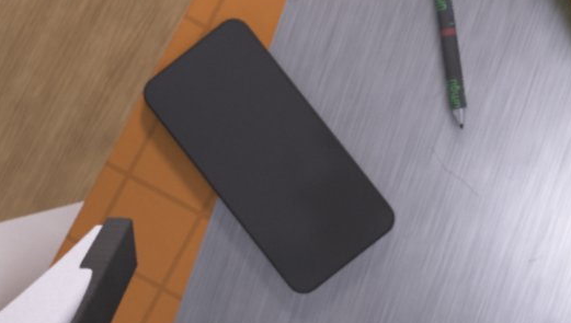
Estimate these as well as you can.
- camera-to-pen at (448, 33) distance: 0.4 m
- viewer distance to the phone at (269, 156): 0.4 m
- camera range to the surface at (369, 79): 0.4 m
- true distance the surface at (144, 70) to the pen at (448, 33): 0.9 m
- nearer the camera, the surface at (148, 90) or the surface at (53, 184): The surface at (148, 90)
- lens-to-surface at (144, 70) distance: 1.3 m
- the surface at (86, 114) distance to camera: 1.3 m
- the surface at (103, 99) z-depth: 1.3 m
